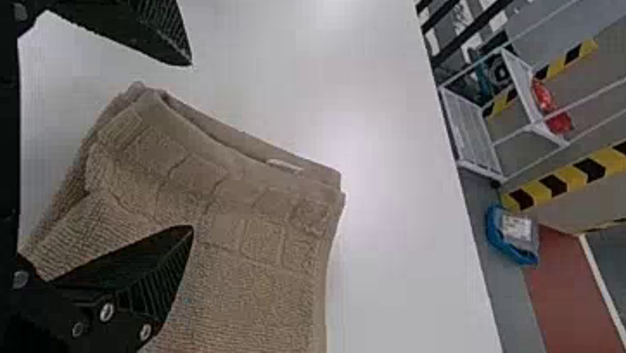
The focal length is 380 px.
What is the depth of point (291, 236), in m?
0.298
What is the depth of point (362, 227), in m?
0.365
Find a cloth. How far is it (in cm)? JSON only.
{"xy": [168, 170], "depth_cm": 26.1}
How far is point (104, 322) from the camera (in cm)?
12.4
